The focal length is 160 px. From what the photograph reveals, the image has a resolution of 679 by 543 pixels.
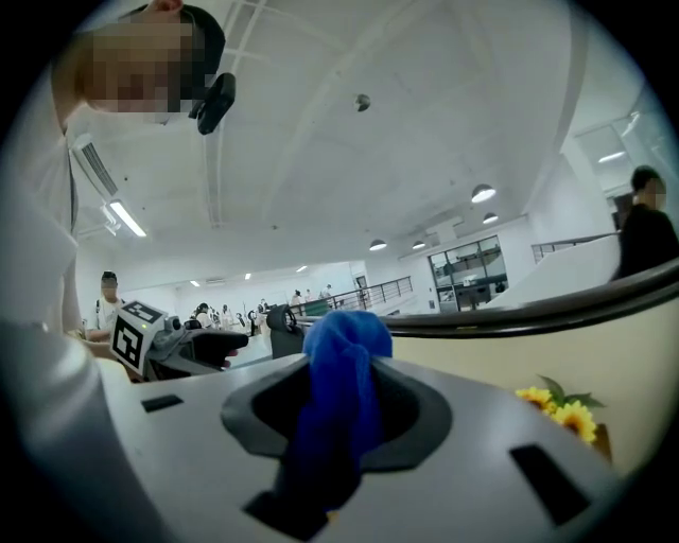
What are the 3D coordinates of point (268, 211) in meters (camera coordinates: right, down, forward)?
(-1.618, -1.428, 3.367)

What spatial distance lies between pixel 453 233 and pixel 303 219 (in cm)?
474.9

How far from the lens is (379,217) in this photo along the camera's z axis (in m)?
4.37

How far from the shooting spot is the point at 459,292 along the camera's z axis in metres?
5.32

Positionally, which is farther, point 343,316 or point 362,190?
point 362,190

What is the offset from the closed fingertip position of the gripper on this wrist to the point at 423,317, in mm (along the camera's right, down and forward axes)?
(259, 78, 334)

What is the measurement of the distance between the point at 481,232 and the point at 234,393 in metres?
6.59

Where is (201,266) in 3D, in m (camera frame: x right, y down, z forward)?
(-3.606, -0.187, 3.418)

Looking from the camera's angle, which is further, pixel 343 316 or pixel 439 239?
pixel 439 239

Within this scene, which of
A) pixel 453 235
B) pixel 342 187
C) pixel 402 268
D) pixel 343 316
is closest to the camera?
pixel 343 316

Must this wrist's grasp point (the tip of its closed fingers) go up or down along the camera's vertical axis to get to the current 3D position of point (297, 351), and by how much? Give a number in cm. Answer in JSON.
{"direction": "down", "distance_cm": 37.4}

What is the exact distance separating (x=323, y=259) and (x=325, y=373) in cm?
470.6

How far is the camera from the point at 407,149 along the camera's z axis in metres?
2.31

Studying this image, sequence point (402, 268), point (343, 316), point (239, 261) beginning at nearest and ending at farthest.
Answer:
point (343, 316)
point (239, 261)
point (402, 268)

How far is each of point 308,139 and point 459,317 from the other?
282.5cm

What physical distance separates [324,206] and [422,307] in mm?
5574

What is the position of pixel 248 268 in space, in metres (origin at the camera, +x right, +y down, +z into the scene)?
(-2.405, -0.134, 3.921)

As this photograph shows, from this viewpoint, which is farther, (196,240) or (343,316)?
(196,240)

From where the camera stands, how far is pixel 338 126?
1870 mm

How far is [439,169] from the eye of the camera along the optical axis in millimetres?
2708

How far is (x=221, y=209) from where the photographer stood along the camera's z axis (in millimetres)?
2817

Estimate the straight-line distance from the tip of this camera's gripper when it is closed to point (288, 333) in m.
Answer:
0.94

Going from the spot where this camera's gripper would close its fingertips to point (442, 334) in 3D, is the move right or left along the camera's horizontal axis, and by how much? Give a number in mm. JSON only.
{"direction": "right", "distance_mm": 261}

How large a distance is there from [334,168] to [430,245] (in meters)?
4.64

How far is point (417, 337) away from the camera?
39.8cm

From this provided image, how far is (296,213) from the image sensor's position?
3.64 metres

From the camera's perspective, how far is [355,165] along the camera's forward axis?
2627mm
